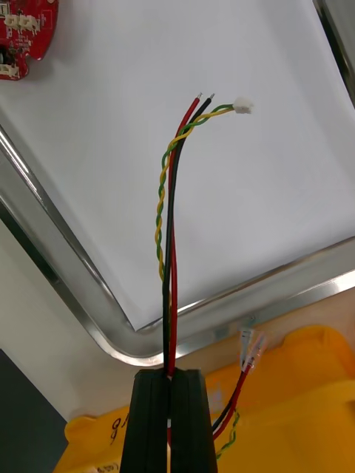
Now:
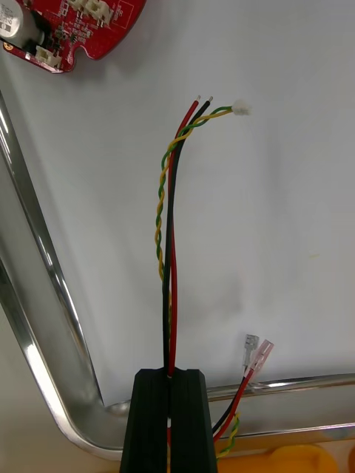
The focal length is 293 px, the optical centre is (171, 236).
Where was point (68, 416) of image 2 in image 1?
[107, 340]
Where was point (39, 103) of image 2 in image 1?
[17, 108]
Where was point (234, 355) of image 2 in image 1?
[222, 261]
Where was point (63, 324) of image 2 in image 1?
[84, 271]
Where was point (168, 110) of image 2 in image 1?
[105, 79]
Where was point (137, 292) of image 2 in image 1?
[130, 230]
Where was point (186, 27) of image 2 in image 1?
[97, 12]
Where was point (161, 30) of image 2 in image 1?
[81, 21]
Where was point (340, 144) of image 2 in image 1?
[243, 58]
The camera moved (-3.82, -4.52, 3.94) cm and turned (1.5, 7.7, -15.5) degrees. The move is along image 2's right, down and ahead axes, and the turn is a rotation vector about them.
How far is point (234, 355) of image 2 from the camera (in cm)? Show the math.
Match in image 1: (222, 261)
Lens distortion: small
With the camera's turn undone = (222, 261) rotated by (-1.5, -7.7, 15.5) degrees = (173, 276)
Disparity in y = 276 - 355 = -79 px
Pixels from centre = 276 - 236 = 40 px
Depth = (focal length * move down - pixels from centre * move ahead) / disparity = (293 * (-4.52) - 40 * 3.94) / (-79) = (-1324.36 - 157.6) / (-79) = -1481.96 / (-79) = 18.8 cm
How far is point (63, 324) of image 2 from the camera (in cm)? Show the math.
Match in image 1: (84, 271)
Lens distortion: small
With the camera's turn undone = (84, 271) rotated by (-1.5, -7.7, 15.5) degrees = (32, 249)
Disparity in y = 249 - 324 = -75 px
Pixels from centre = 249 - 236 = 13 px
Depth = (focal length * move down - pixels from centre * move ahead) / disparity = (293 * (-4.52) - 13 * 3.94) / (-75) = (-1324.36 - 51.22) / (-75) = -1375.58 / (-75) = 18.3 cm
